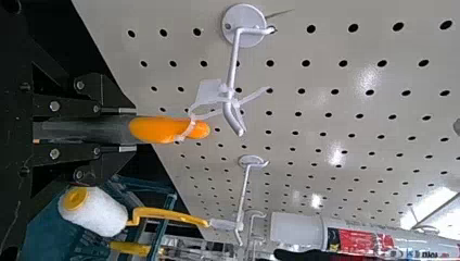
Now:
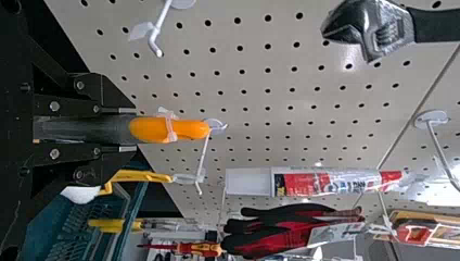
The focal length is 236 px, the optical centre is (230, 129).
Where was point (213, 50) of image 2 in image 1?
[270, 91]
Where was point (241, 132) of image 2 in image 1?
[282, 169]
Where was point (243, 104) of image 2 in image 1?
[291, 145]
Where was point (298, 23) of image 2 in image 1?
[378, 71]
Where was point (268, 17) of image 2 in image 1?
[343, 63]
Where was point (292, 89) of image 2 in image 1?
[351, 135]
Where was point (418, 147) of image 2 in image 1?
out of view
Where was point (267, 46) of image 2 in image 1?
[334, 91]
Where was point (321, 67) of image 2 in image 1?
[392, 117]
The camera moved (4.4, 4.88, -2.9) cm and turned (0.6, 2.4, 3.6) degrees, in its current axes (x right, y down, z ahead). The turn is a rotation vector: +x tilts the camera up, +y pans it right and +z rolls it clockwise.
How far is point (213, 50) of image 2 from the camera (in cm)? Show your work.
Match in image 1: (270, 91)
Lens distortion: small
With the camera's turn undone = (270, 91) rotated by (-0.6, -2.4, -3.6) degrees = (257, 92)
Parallax in x = 257 - 213 = 44 px
Pixels from centre = 257 - 230 = 27 px
Depth = (focal length * move right - pixels from centre * move ahead) / parallax = (236 * 4.4 - 27 * (-2.9)) / 44 = (1038.4 - (-78.3)) / 44 = 1116.7 / 44 = 25.4 cm
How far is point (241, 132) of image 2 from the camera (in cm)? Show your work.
Match in image 1: (282, 169)
Lens distortion: small
With the camera's turn undone = (282, 169) rotated by (-0.6, -2.4, -3.6) degrees = (274, 168)
Parallax in y = 168 - 132 = 36 px
Pixels from centre = 168 - 129 = 39 px
Depth = (focal length * move down - pixels from centre * move ahead) / parallax = (236 * 4.88 - 39 * (-2.9)) / 36 = (1151.68 - (-113.1)) / 36 = 1264.78 / 36 = 35.1 cm
